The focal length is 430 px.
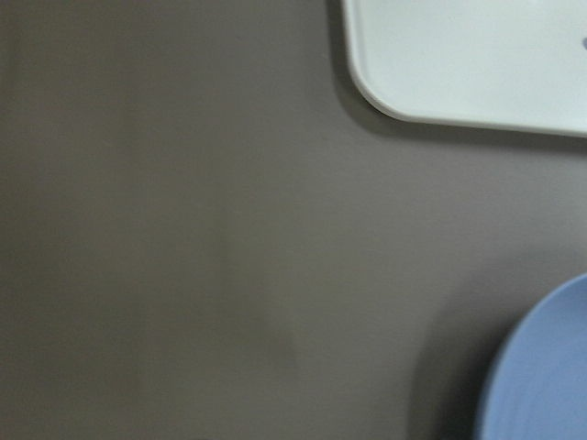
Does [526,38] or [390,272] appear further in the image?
[526,38]

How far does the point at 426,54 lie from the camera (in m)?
0.295

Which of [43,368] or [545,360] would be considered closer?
[43,368]

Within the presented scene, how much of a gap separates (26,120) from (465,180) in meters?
0.268

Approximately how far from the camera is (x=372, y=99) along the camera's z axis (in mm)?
279

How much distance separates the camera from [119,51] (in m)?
0.261

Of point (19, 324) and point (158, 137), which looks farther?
point (158, 137)

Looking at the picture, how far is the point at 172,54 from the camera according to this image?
266 millimetres

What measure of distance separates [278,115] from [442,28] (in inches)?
5.51

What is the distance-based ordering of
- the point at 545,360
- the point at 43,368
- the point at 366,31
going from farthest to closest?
the point at 366,31 → the point at 545,360 → the point at 43,368

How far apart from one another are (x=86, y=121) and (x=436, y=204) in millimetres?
216

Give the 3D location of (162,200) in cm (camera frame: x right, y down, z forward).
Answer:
(-7.5, -1.3, 24.3)

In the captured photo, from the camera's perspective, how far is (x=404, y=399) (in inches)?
9.30

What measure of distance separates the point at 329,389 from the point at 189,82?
0.652 feet

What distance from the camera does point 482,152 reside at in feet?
0.933

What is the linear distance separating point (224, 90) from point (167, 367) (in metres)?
0.165

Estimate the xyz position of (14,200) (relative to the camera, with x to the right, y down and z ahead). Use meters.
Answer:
(-0.153, -0.012, 0.232)

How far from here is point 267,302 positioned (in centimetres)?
23.8

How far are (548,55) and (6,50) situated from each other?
363 mm

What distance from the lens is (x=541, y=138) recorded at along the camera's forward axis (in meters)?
0.295

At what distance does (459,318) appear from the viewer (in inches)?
9.94

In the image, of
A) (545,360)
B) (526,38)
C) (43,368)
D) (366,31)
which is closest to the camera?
(43,368)

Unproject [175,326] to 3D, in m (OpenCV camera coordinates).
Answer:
(-0.063, 0.056, 0.227)
